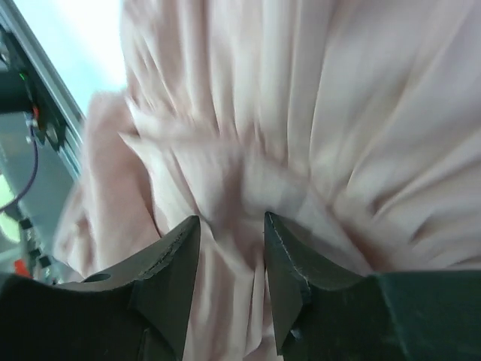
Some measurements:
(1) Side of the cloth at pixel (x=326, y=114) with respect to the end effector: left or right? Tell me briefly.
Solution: From what I can see, right.
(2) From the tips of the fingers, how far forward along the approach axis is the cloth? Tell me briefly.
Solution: 1.4 cm along the approach axis.
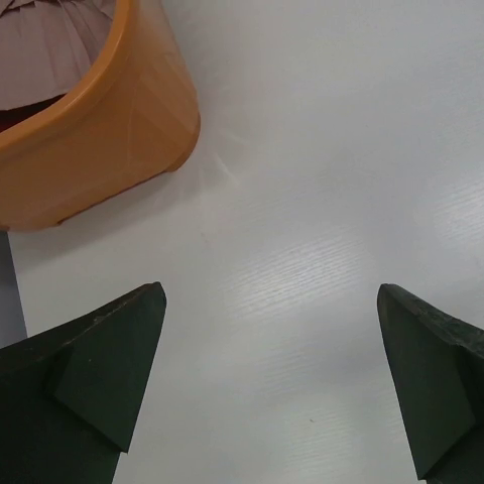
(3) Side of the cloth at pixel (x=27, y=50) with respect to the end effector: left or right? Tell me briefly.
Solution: From what I can see, left.
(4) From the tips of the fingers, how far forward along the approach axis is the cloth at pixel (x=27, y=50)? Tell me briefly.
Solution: 27.5 cm along the approach axis.
